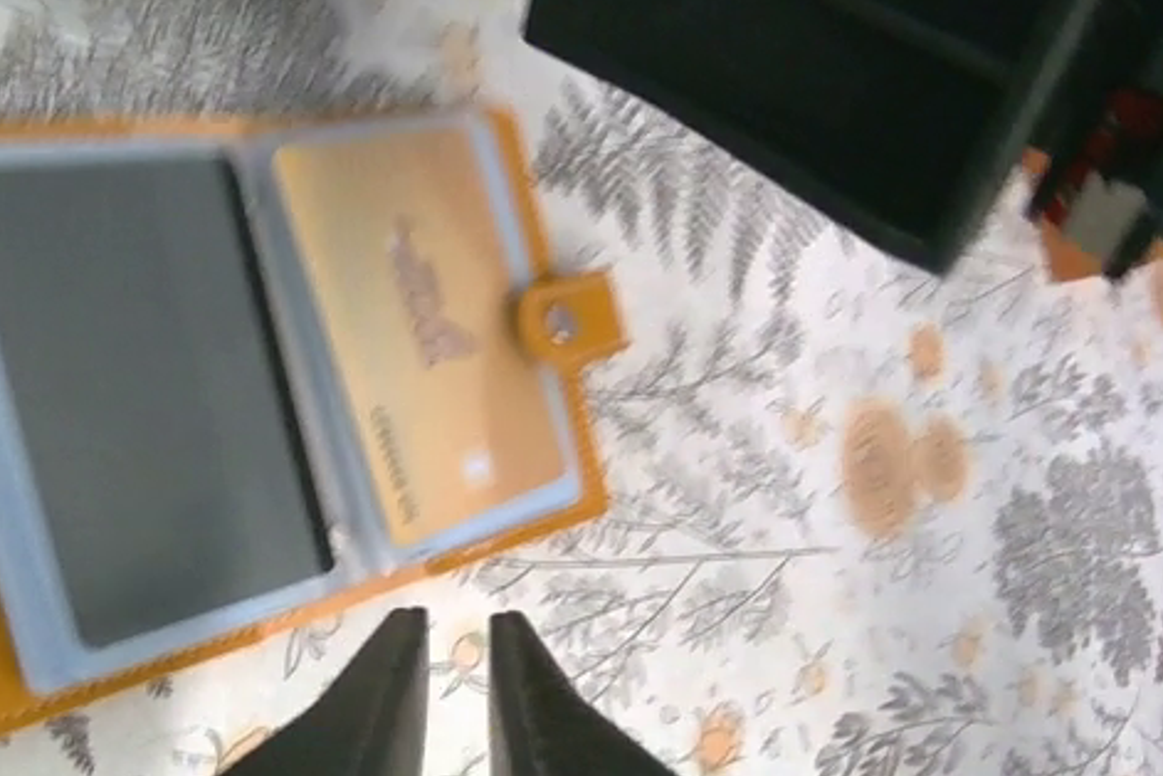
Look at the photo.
**Question:** Would the test x > width / 2 evaluate to true for the dark grey card near (117,265)?
**Answer:** No.

**Question:** If the tan card near (401,243) and the dark grey card near (117,265) traded places, would the tan card near (401,243) then be on the right or left of the dark grey card near (117,265) in the photo?
**Answer:** Left.

